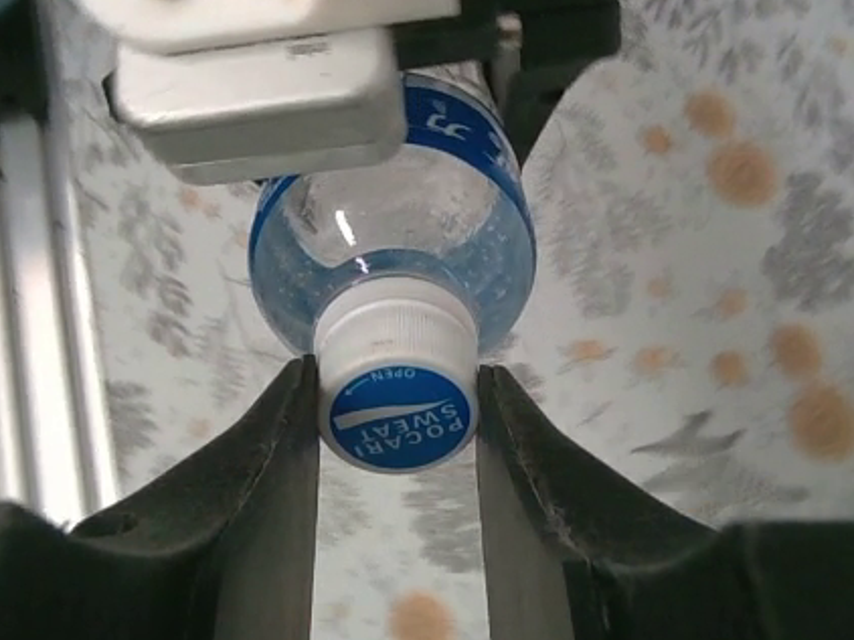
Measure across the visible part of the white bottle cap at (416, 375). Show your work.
True size ≈ 2.7 cm
Endpoints: (320, 375), (476, 375)
Size in the image = 476 - 320 = 156 px
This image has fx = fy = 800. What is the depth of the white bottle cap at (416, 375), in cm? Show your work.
Depth = focal length · true size / size in the image = 800 · 2.7 / 156 = 13.8 cm
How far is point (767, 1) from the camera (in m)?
0.499
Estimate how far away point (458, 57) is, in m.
0.122
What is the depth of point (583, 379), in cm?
43.1
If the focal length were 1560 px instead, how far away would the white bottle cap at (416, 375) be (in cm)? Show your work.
Depth = focal length · true size / size in the image = 1560 · 2.7 / 156 = 27.0 cm
